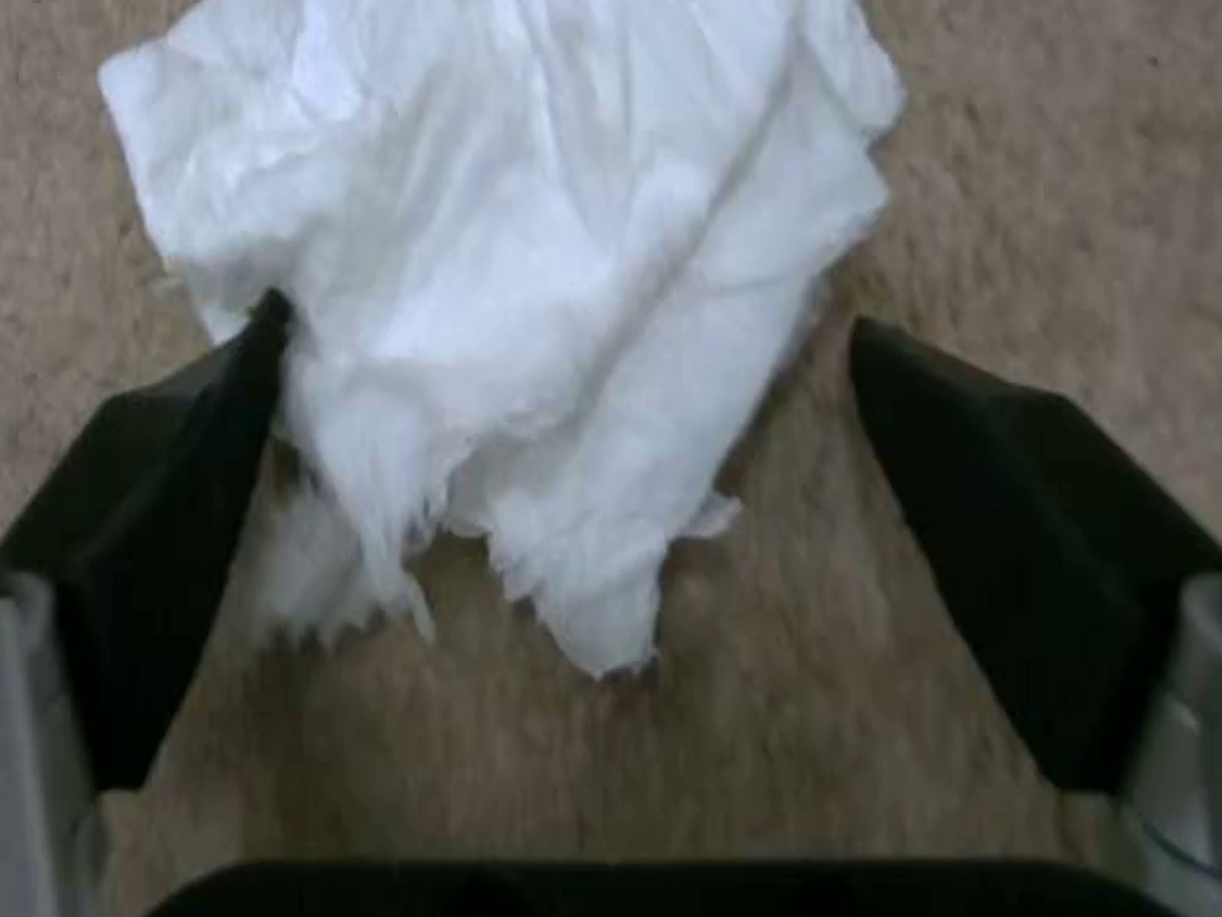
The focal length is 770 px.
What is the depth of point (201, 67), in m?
0.132
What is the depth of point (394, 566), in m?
0.118
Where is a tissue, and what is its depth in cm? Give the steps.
Position in the image: (512, 226)
Edges: (200, 322), (898, 112)
Apparent span = sqrt((898 - 200)**2 + (322 - 112)**2) = 729 px
True span ~ 12.1 cm
Depth = focal length * true span / apparent span = 770 * 12.1 / 729 = 12.8 cm
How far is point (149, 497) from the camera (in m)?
0.086
